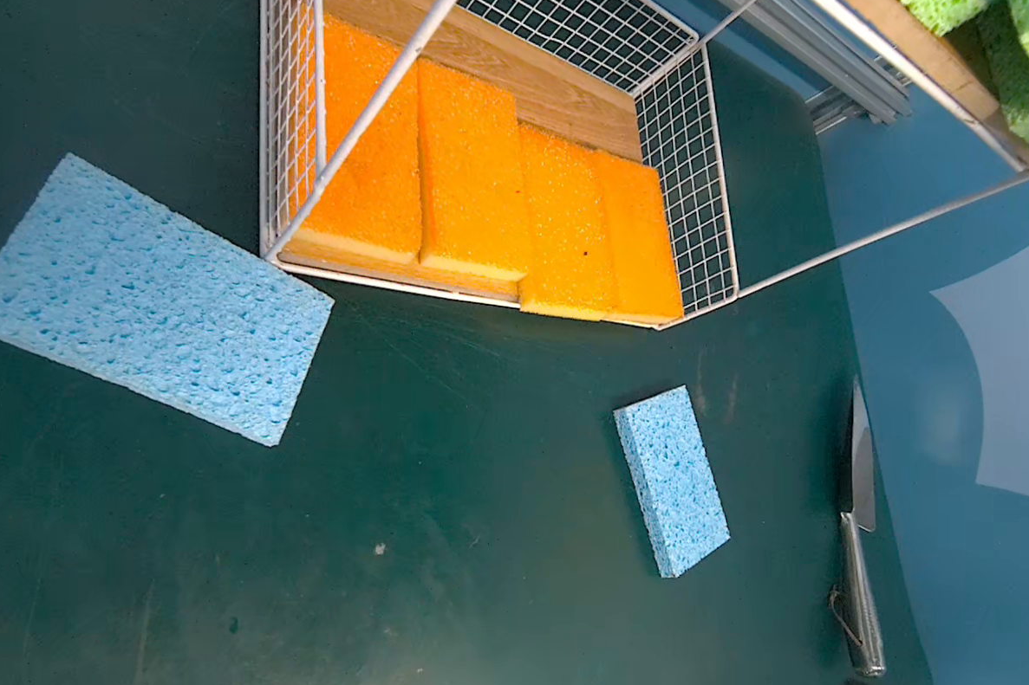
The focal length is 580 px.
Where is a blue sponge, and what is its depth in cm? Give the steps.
Pixel: (113, 290)
Endpoints: (115, 382), (200, 228)
Span in pixels = √((200 - 115)² + (382 - 228)²) = 176 px
Physical span ≈ 7.0 cm
Depth = focal length · physical span / span in pixels = 580 · 7.0 / 176 = 23.1 cm
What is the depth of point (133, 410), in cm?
24.5
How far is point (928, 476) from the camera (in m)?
0.673
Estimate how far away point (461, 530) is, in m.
0.328
